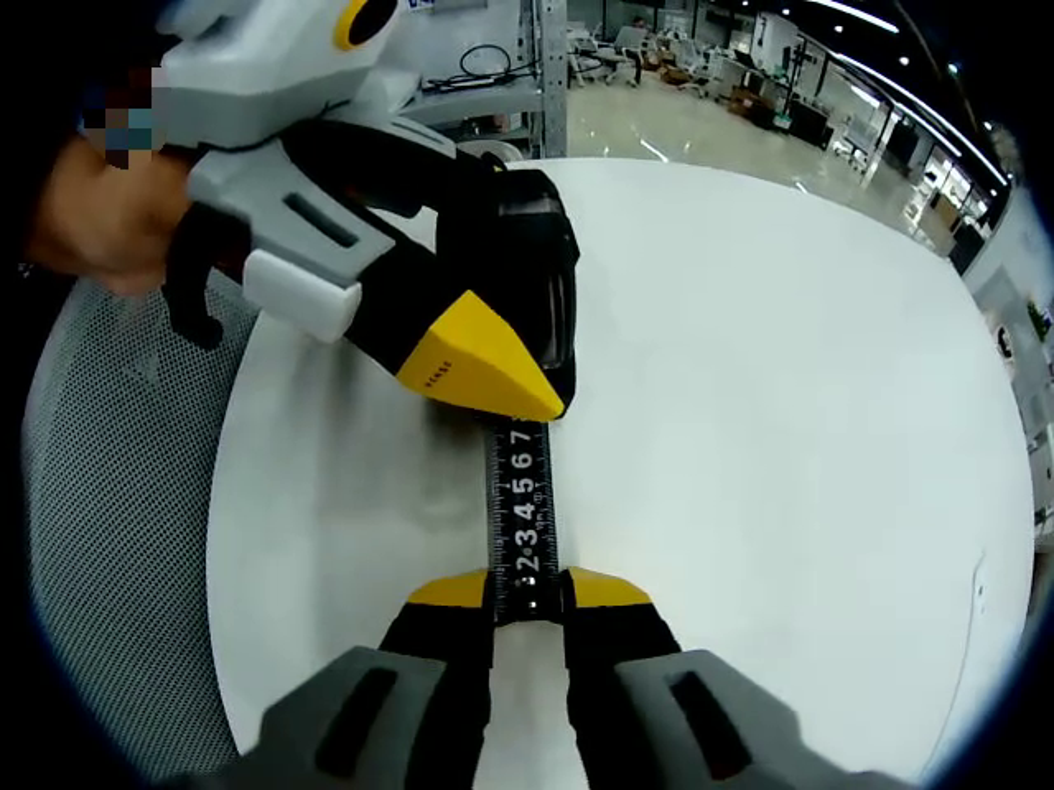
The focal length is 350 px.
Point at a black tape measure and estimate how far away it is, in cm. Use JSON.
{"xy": [524, 563], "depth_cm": 11.0}
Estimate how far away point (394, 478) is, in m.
0.144
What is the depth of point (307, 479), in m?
0.144
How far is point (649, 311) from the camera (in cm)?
17.6
